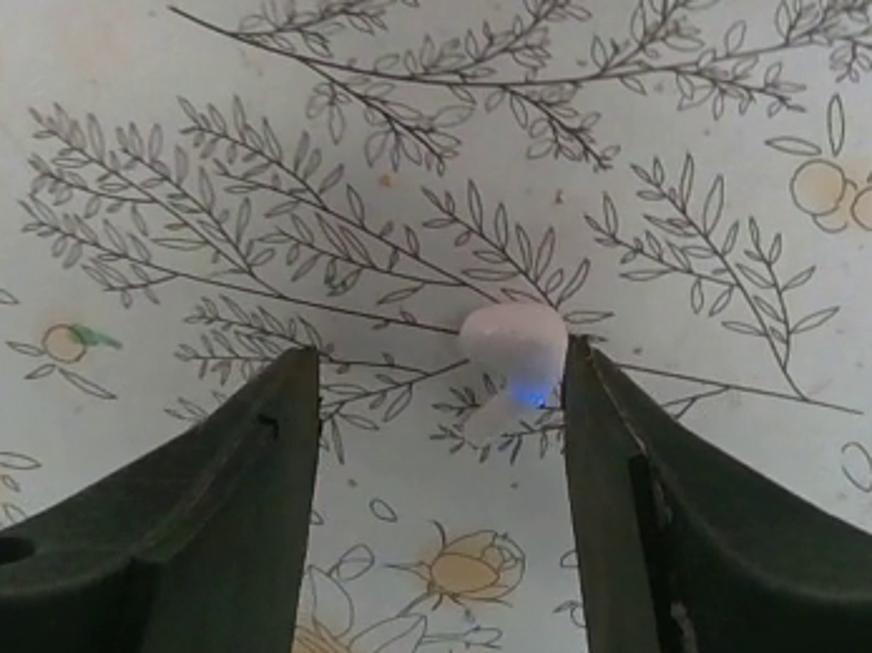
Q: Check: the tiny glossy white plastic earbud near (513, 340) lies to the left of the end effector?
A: no
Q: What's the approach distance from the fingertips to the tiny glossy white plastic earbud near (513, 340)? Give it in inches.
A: 0.8 in
